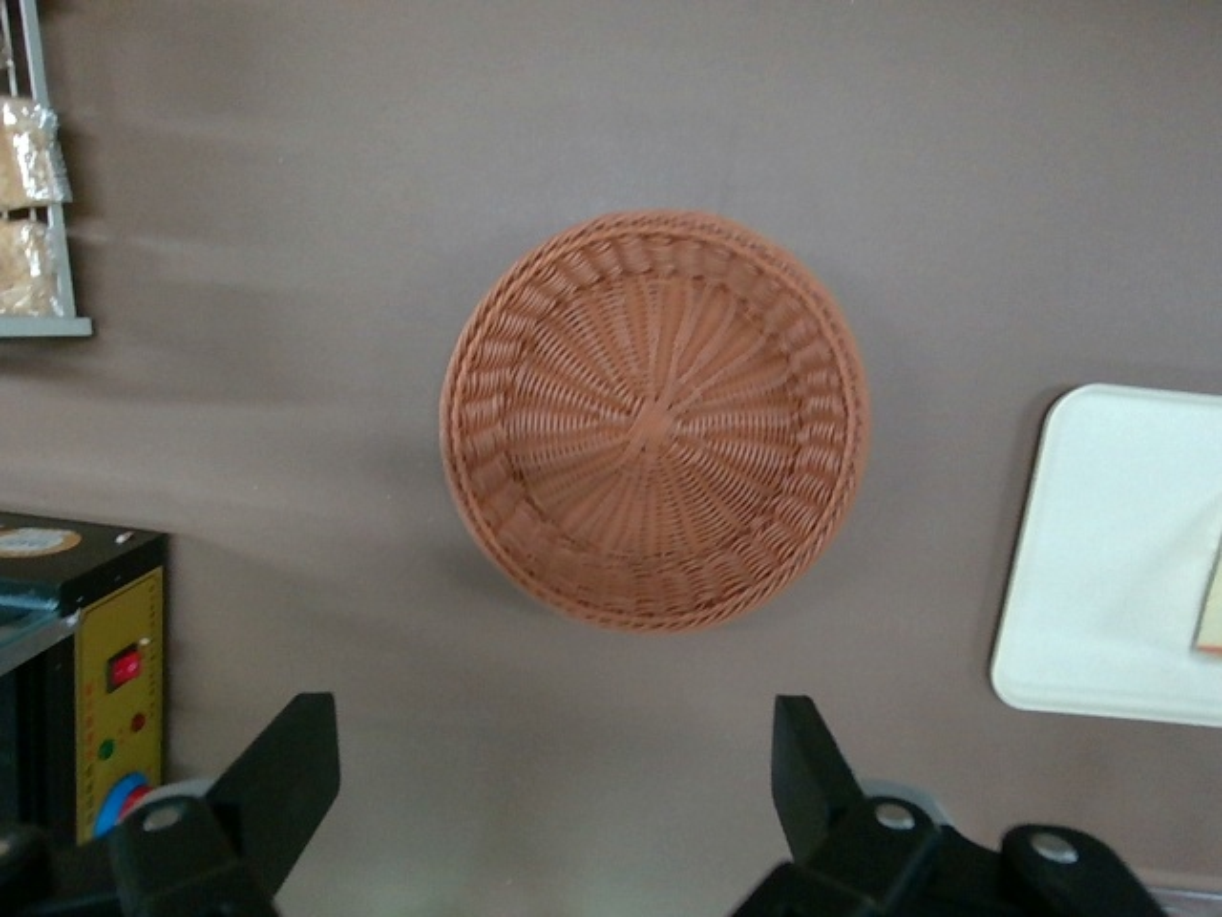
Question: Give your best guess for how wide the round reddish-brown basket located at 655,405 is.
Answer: Roughly 290 mm.

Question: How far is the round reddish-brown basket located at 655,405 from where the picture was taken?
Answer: Roughly 545 mm.

